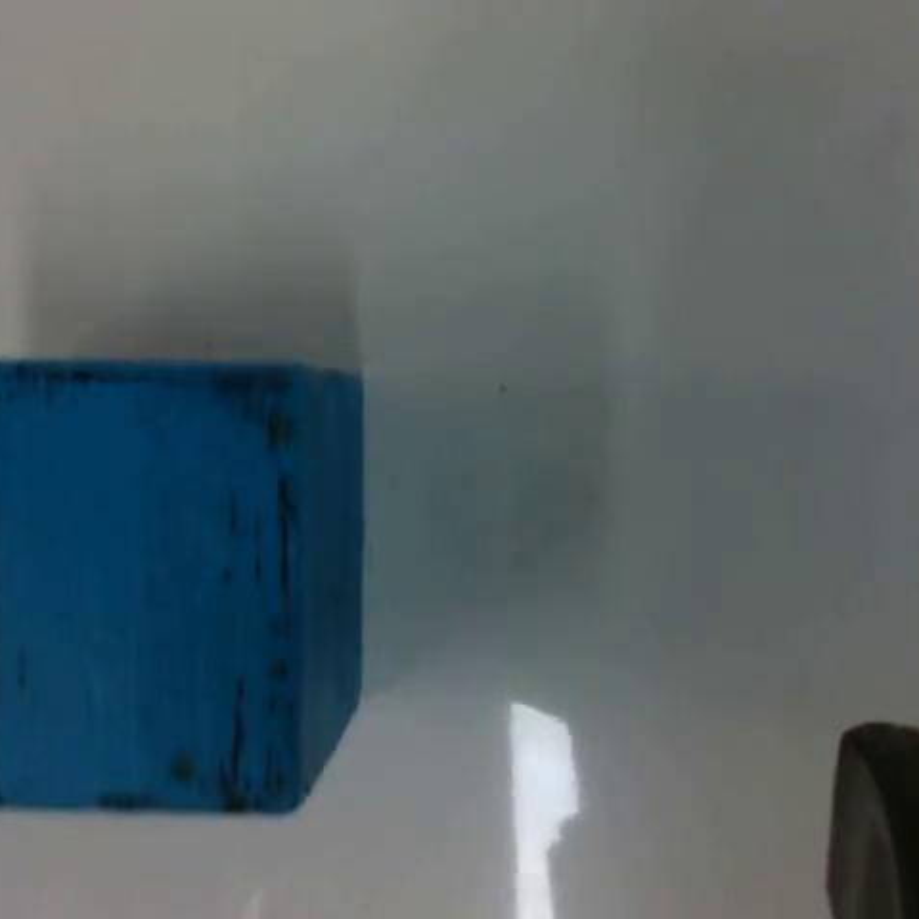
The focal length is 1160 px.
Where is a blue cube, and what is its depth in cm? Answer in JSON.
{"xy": [115, 584], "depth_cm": 13.9}
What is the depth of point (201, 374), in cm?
13.8
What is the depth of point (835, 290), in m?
0.181
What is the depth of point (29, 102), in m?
0.191
